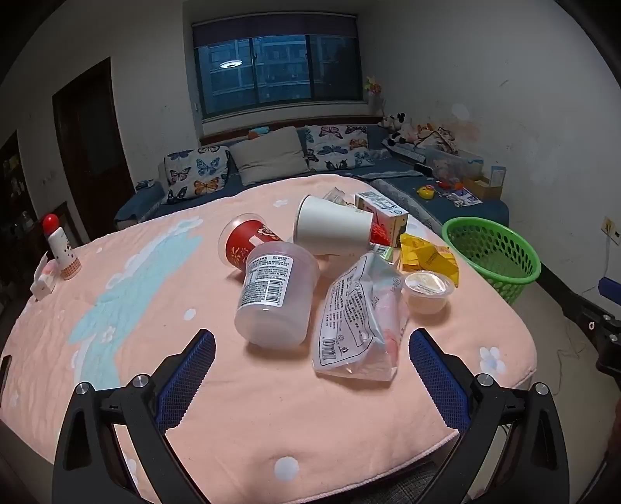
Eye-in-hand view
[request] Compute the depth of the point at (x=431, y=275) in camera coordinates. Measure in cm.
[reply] 28.0 cm.
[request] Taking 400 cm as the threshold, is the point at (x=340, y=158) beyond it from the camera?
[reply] No.
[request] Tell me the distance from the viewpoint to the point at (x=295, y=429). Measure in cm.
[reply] 17.5 cm.
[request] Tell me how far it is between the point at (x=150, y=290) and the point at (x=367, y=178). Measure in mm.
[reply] 1660 mm.
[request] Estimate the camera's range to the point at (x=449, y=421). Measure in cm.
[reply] 6.0 cm.
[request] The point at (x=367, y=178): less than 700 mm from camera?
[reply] No.
